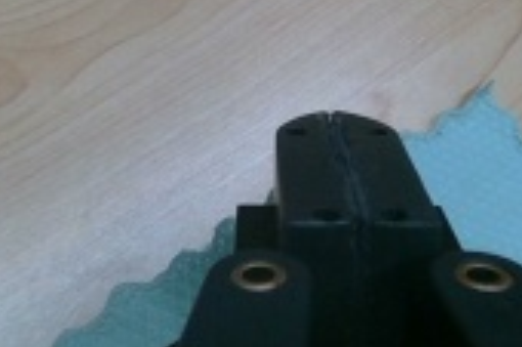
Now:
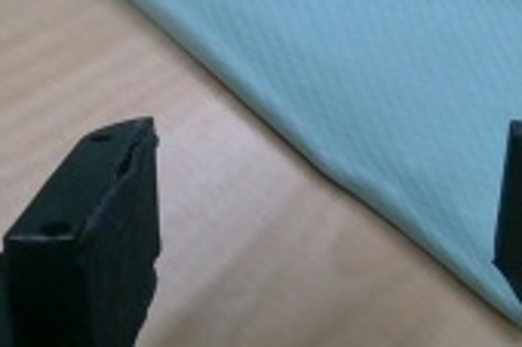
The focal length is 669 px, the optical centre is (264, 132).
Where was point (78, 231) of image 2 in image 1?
on the gripper
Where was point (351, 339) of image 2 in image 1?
out of view
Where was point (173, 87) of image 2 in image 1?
out of view
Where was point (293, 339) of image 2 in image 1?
out of view
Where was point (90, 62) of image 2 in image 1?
out of view
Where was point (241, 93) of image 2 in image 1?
out of view
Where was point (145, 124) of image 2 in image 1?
on the gripper
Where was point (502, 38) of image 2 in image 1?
out of view
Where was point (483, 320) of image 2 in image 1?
out of view
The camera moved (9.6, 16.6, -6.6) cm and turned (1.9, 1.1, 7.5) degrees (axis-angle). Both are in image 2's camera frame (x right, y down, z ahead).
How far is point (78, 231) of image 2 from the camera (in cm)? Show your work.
Match in image 1: it moves with the camera, so can't triangulate
Depth by eye ≈ 6.8 cm
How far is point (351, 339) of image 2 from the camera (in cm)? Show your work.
Match in image 1: out of view, so can't triangulate
Depth by eye ≈ 11.9 cm
